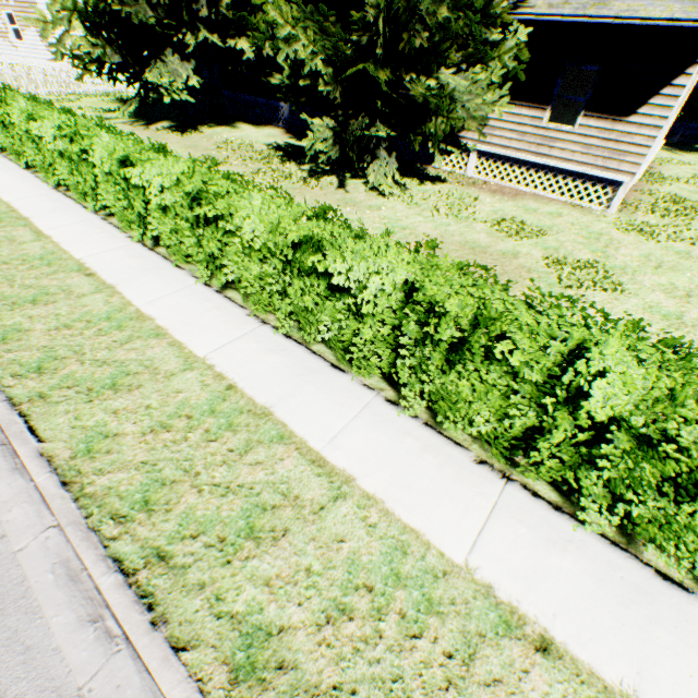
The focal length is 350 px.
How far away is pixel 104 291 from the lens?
19.4ft

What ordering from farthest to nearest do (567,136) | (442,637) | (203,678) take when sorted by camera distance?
1. (567,136)
2. (442,637)
3. (203,678)

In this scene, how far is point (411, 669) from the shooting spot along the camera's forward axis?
2.60m

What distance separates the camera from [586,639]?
2.81 metres

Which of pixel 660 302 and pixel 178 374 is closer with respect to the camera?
pixel 178 374

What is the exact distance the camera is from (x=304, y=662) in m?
2.58

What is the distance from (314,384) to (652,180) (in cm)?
1872

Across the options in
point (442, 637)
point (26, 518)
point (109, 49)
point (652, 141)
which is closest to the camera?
point (442, 637)

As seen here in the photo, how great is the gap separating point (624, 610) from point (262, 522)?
3.24 meters

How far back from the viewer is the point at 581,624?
2.88 meters

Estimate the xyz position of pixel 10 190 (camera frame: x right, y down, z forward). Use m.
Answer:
(-8.69, -4.07, 8.96)

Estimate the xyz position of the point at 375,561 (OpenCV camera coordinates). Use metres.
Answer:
(0.24, 1.90, 3.12)

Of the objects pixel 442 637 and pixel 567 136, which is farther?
pixel 567 136

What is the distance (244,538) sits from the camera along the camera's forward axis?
10.5 feet

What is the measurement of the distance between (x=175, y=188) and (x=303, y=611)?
6.21 metres

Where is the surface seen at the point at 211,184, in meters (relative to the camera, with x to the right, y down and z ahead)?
(-2.30, -2.74, 5.82)

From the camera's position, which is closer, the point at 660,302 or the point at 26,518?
the point at 26,518

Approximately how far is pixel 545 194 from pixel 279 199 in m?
11.0

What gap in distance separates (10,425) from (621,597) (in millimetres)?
6337

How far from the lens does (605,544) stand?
3.38 metres

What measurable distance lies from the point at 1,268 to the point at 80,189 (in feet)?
11.3

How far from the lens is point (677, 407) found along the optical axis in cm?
256

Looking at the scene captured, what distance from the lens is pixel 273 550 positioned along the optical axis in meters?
3.13
